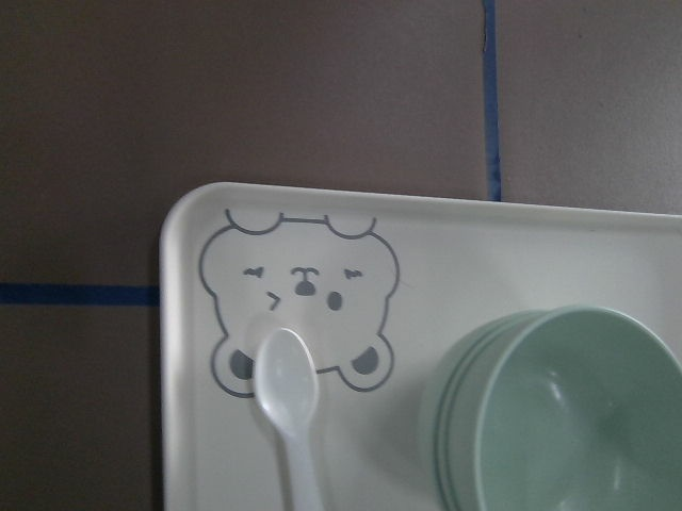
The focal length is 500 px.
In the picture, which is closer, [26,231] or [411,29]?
[26,231]

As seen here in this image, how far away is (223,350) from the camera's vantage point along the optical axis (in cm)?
26.3

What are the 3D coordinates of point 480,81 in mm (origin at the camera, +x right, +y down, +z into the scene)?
(91, -116, 325)

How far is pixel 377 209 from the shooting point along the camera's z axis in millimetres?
294

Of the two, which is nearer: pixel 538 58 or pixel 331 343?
pixel 331 343

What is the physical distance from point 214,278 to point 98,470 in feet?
0.355

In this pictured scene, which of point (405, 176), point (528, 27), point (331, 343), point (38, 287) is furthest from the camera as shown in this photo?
point (528, 27)

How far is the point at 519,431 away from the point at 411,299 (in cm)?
9.7

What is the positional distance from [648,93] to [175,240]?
34.9cm

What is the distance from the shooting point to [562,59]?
0.345m

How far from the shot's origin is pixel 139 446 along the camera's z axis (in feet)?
0.810

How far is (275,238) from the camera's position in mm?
277

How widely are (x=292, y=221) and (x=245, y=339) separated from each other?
7.0cm

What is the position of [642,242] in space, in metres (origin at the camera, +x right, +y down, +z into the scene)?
(0.211, -0.011, 0.348)

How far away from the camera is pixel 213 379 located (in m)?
0.261

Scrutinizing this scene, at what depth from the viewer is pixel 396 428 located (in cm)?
28.5

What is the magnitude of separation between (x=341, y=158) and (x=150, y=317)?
13.8 centimetres

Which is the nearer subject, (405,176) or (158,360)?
(158,360)

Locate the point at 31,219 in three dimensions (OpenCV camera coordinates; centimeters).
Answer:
(-15.2, -1.9, 24.3)

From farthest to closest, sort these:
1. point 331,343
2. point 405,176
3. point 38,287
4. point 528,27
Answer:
point 528,27 → point 405,176 → point 331,343 → point 38,287

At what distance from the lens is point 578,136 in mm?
343

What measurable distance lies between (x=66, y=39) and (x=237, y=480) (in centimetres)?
24.5

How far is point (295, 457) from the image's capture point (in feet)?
0.857
